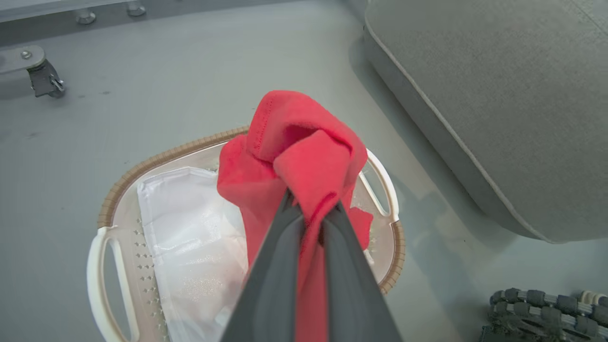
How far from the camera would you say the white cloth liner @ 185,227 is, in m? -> 0.300 m
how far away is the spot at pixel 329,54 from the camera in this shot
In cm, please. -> 59.0 cm
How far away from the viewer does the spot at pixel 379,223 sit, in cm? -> 28.6 cm
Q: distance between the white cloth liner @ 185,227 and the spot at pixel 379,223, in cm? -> 25.0 cm
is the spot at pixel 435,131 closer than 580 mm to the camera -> Yes
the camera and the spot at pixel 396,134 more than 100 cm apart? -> No
